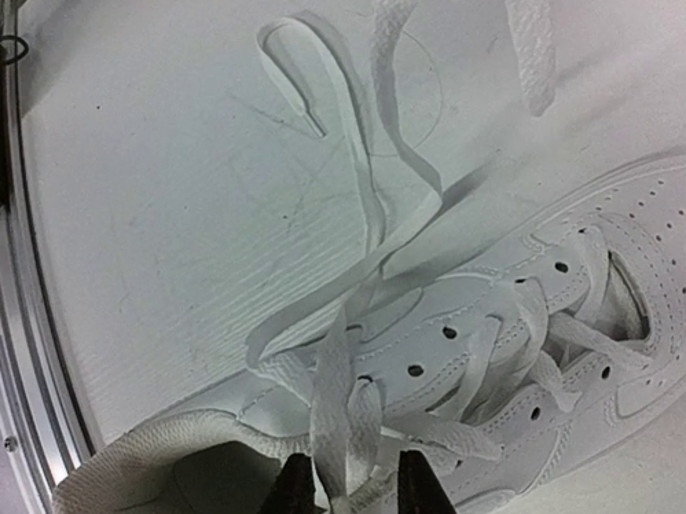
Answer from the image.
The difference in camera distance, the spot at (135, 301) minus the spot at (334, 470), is 6.7 in.
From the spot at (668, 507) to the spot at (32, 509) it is 15.7 in.
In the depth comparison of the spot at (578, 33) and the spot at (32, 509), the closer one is the spot at (578, 33).
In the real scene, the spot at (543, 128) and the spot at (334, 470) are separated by 7.1 in, point to point.
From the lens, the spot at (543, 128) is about 8.0 in away.
